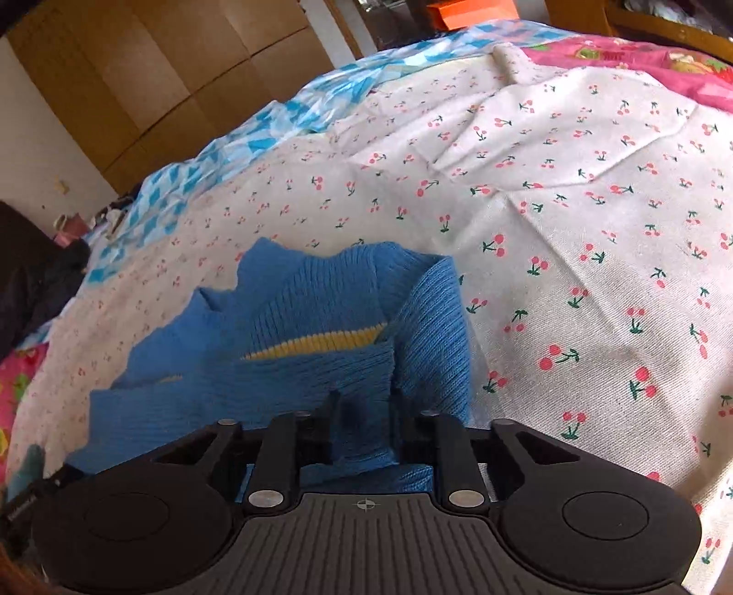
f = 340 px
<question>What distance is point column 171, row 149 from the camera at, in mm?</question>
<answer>1772 mm</answer>
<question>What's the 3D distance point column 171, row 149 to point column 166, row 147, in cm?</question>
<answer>5 cm</answer>
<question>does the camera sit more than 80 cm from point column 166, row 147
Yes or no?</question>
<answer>yes</answer>
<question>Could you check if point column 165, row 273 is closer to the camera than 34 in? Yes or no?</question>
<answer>yes</answer>
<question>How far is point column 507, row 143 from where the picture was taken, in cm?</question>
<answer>26 cm</answer>
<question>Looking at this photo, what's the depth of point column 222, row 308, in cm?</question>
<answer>26 cm</answer>
